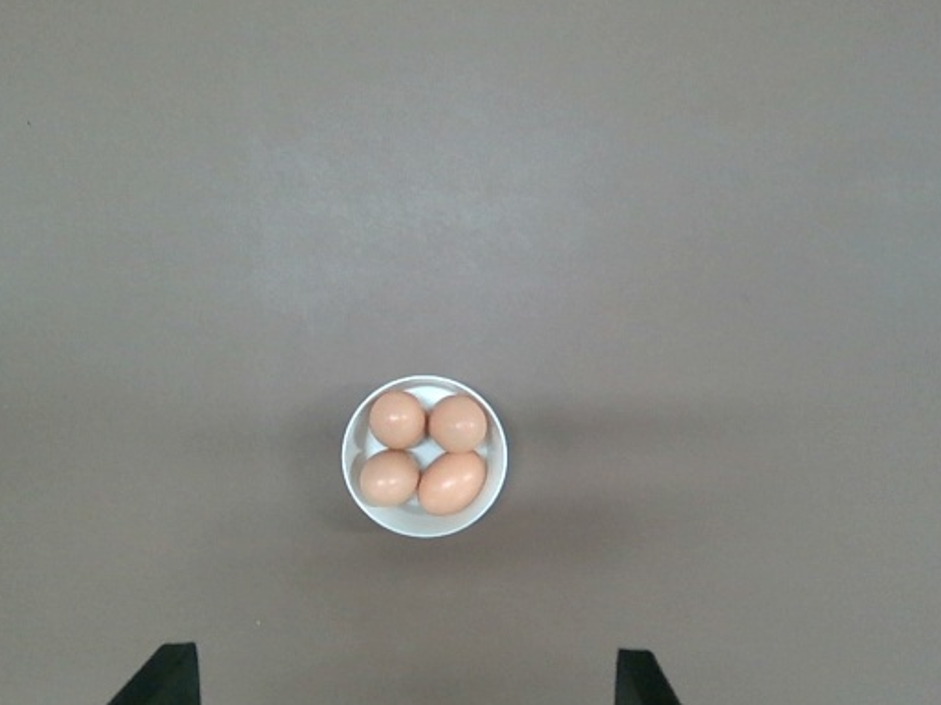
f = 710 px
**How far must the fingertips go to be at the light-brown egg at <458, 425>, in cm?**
34.3 centimeters

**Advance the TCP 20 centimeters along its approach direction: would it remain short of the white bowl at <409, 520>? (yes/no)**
yes

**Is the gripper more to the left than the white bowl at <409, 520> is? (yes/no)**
no

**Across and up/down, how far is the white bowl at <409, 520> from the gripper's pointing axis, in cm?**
left 2.4 centimeters and down 6.8 centimeters

